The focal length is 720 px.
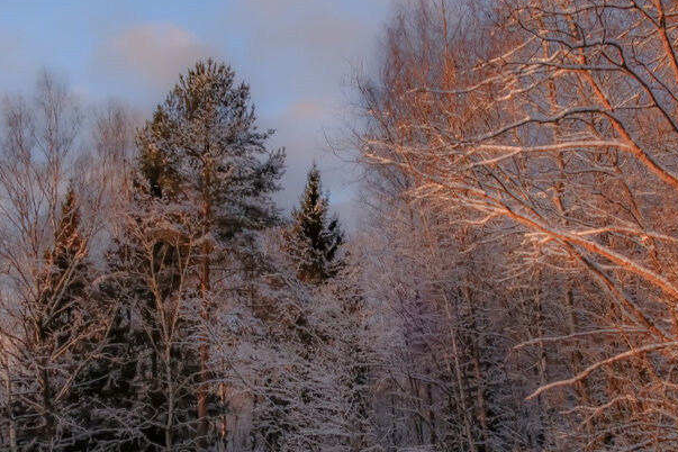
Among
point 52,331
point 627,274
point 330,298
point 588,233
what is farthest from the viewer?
point 52,331

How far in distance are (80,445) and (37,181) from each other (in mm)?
6862

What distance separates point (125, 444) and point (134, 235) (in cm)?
549

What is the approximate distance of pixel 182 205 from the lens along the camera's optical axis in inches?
697

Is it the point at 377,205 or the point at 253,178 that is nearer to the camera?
the point at 377,205

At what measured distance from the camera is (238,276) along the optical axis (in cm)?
1883

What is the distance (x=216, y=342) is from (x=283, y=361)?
8.64 feet

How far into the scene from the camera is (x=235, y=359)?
1457cm

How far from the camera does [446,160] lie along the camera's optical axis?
463 cm

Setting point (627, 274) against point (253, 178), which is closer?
point (627, 274)

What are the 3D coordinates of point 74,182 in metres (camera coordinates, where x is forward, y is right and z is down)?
(18.58, -6.48, -1.01)

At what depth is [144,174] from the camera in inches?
781

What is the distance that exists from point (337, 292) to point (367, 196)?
2.49 m

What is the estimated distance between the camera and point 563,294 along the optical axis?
1202cm

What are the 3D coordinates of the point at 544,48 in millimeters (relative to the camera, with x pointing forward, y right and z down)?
(4468, 1284, -1093)

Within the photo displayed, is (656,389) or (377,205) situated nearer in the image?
(656,389)

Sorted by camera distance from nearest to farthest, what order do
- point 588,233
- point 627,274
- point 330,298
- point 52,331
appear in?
point 588,233 → point 627,274 → point 330,298 → point 52,331

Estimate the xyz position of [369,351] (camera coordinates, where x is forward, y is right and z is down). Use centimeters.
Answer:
(1371, 60, 244)

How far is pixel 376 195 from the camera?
1539 cm

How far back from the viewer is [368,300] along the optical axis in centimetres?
1425

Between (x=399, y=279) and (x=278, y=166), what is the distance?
6.93 metres

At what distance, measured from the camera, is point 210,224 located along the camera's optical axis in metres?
18.5

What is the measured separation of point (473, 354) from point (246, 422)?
1163 centimetres
